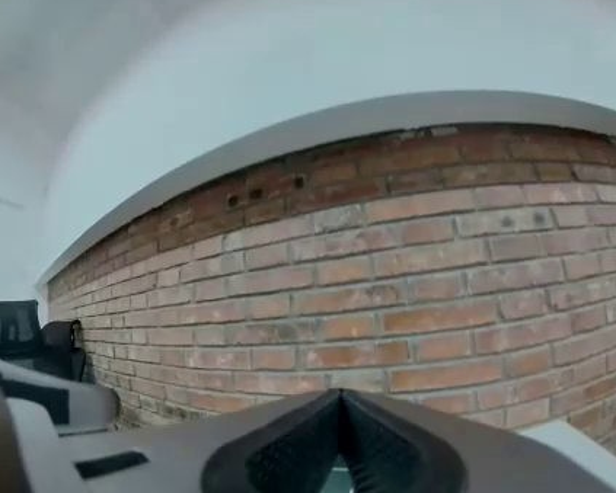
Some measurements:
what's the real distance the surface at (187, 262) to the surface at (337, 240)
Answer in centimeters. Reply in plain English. The actual distance between the surface at (187, 262) and the surface at (337, 240) is close to 46 cm.
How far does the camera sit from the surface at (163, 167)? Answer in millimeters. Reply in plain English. The depth of the surface at (163, 167) is 552 mm.
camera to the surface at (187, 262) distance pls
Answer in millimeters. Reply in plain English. The estimated depth of the surface at (187, 262) from the camera is 635 mm.
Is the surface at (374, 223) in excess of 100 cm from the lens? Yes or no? no
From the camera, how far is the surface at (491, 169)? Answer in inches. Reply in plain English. From the viewpoint of this photo, the surface at (491, 169) is 16 in away.
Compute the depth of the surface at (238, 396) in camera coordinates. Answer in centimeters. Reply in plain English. The distance from the camera to the surface at (238, 396) is 47 cm.
